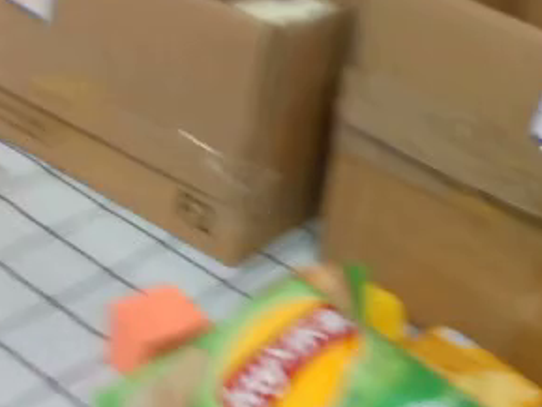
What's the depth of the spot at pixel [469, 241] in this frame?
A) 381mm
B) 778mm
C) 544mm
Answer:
C) 544mm
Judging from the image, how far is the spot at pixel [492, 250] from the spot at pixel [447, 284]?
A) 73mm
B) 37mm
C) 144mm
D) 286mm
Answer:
B) 37mm
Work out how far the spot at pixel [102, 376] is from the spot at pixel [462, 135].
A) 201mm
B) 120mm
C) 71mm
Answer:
A) 201mm
